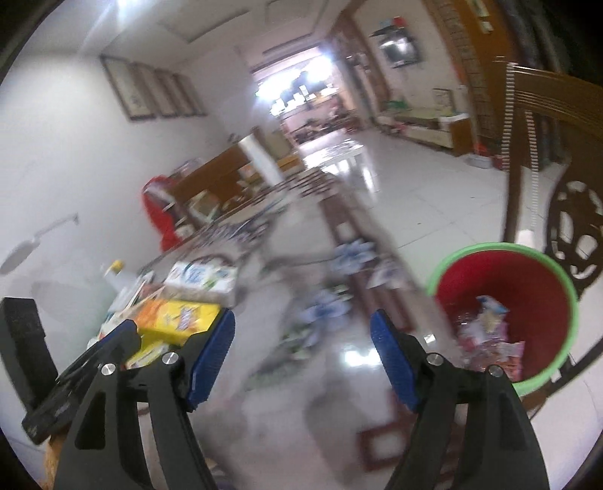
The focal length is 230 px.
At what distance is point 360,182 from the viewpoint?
2.302 metres

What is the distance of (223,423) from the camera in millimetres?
184

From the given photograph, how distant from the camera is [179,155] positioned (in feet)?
5.336

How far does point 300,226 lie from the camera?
0.431m

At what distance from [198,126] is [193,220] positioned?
83.04 inches

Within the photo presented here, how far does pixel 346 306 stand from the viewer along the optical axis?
0.242 m

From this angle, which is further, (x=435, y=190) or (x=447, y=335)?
(x=435, y=190)

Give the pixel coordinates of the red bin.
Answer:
(505, 313)

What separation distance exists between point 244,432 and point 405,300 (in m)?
0.205

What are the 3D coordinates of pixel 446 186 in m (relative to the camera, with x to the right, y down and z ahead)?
(1.170, -0.543, 1.556)

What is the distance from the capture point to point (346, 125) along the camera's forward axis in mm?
4423

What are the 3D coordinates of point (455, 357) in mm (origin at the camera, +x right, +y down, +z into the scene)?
(129, 87, 149)

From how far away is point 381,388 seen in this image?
0.156 m

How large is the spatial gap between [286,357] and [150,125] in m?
1.888

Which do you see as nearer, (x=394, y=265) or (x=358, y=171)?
(x=394, y=265)

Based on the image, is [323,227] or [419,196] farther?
[419,196]

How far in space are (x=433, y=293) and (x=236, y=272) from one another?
327 mm

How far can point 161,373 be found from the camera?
0.064 meters
